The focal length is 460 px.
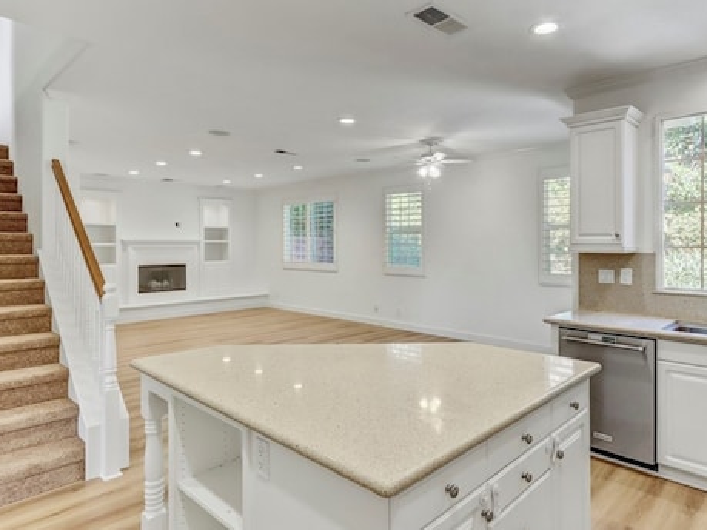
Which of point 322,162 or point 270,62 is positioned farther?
point 322,162

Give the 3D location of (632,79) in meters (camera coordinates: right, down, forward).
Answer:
(1.97, -1.31, 3.03)

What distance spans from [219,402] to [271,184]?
7942 mm

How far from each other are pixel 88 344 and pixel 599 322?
3.37 metres

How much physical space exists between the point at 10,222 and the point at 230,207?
227 inches

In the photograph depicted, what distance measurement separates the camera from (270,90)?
360 cm

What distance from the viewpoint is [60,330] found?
11.0 ft

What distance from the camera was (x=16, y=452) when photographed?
2854mm

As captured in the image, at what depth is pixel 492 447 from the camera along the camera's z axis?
133 centimetres

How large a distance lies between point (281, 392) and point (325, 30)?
197 cm

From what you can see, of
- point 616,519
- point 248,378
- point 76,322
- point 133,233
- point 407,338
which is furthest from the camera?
point 133,233

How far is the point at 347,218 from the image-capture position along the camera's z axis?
803cm

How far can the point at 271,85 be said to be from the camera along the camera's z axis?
3.49m

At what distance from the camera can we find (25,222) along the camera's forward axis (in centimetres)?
413

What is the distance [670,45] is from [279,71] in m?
2.48

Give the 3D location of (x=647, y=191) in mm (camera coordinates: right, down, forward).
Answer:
(2071, -513, 3027)

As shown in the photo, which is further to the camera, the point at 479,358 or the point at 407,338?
the point at 407,338

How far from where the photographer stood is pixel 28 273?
12.5 feet

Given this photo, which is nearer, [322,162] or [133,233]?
[322,162]

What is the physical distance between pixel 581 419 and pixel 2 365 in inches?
137

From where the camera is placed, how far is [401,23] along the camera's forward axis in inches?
95.4

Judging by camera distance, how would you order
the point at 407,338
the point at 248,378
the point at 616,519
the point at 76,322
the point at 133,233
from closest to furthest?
the point at 248,378 < the point at 616,519 < the point at 76,322 < the point at 407,338 < the point at 133,233

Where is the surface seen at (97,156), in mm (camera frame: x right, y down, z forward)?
(-3331, -1436, 6333)
